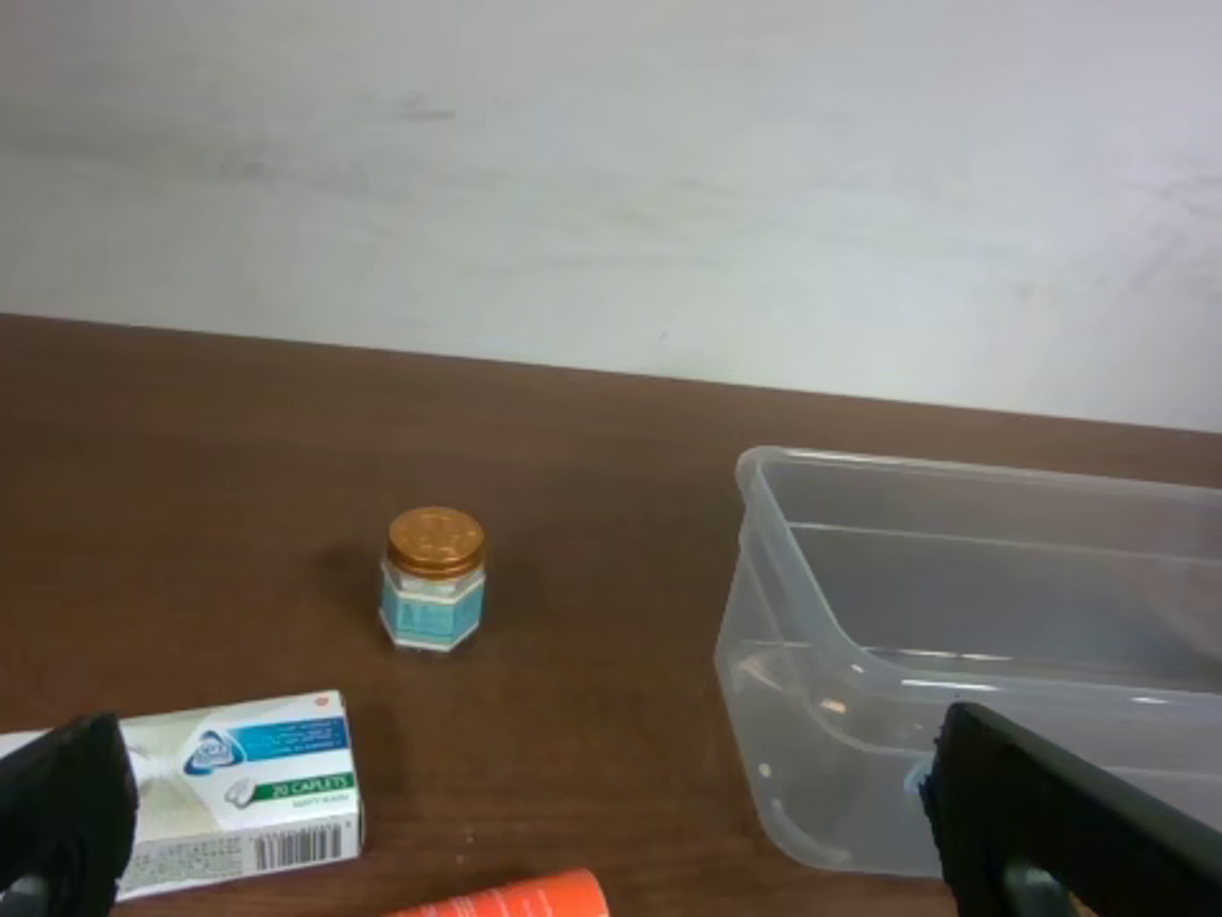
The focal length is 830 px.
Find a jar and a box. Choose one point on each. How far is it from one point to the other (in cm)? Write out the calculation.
Jar: at (439, 538), depth: about 33.8 cm
Box: at (245, 765), depth: about 26.1 cm
Difference in the image plane: about 8.3 cm
Depth difference = 33.8 - 26.1 = 7.7 cm
Straight-line distance = sqrt(difference in the image plane^2 + depth difference^2) = sqrt(8.3^2 + 7.7^2) = 11.3 cm
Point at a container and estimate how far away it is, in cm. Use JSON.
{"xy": [1073, 599], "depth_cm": 36.9}
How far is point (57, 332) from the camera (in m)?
0.585
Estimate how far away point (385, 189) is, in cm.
57.3
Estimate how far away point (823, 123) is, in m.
0.563
